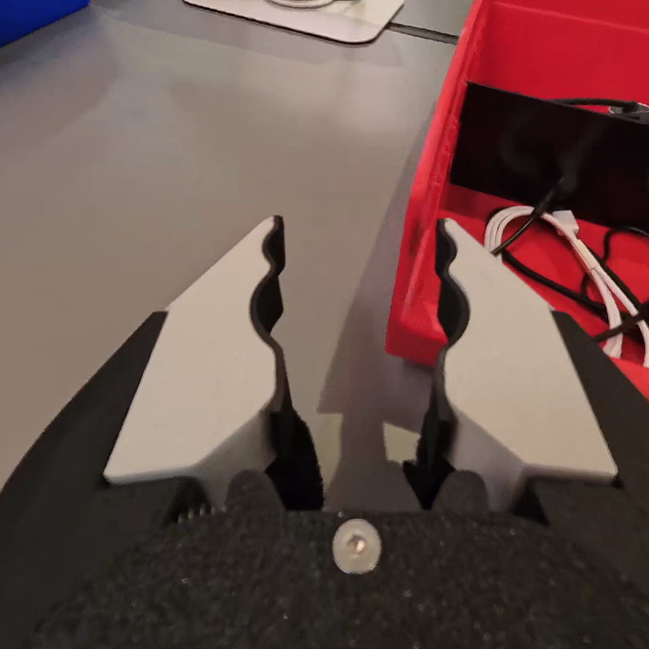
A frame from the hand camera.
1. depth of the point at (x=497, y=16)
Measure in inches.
10.8
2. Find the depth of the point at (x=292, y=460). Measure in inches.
7.2
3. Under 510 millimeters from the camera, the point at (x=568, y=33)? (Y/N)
Y
